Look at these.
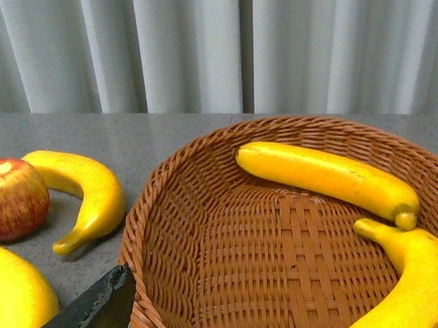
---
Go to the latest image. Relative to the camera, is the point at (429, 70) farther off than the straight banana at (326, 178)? Yep.
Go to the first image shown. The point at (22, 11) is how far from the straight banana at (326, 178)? It comes to 509mm.
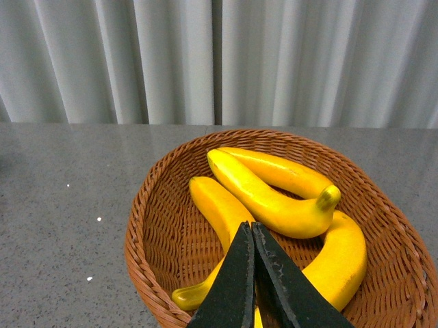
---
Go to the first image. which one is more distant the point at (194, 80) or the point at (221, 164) My answer is the point at (194, 80).
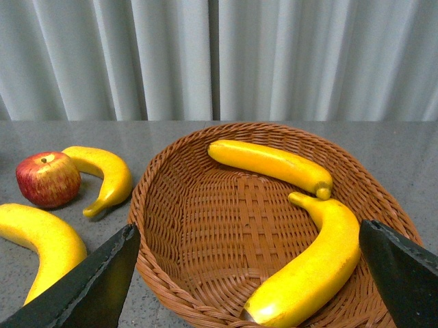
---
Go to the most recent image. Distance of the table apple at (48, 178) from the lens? Estimated at 339mm.
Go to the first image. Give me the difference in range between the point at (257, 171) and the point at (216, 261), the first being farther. The gap is 80mm.
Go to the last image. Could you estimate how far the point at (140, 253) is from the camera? I'd say 207mm.
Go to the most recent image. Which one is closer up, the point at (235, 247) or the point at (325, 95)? The point at (235, 247) is nearer the lens.
